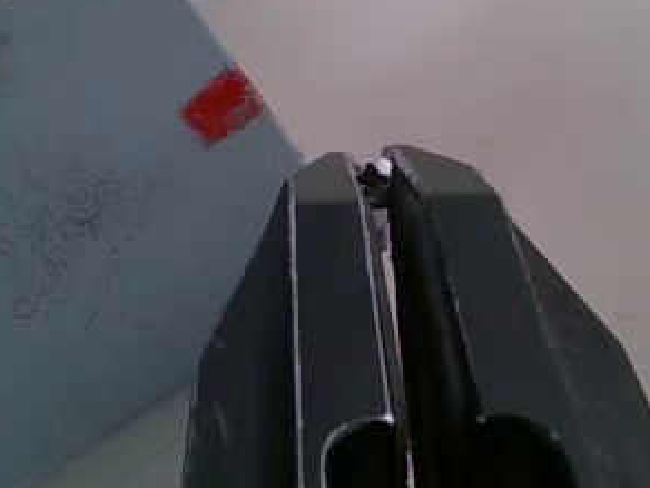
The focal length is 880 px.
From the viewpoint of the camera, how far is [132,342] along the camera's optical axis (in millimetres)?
111

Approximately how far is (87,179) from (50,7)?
36 mm

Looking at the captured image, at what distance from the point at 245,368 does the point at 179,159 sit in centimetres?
5.9

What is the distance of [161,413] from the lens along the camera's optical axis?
0.368ft

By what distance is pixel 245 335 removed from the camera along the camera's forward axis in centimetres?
6.9

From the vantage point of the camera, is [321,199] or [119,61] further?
[119,61]

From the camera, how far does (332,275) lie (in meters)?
0.071

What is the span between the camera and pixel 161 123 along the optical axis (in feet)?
0.404

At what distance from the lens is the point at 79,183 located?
0.396ft

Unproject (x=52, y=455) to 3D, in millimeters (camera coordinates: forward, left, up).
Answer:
(107, 33, -25)

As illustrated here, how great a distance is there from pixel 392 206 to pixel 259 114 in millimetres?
37

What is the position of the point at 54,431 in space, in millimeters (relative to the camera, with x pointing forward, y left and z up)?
(108, 33, -23)

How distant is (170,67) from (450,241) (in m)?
0.070

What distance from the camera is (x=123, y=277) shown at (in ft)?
0.373

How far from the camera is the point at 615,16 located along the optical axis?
0.188 meters

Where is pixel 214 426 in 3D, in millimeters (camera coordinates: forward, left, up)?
(64, 8, -13)

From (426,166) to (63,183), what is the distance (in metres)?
0.056

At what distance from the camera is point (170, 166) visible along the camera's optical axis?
120mm

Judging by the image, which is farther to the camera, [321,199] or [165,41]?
[165,41]
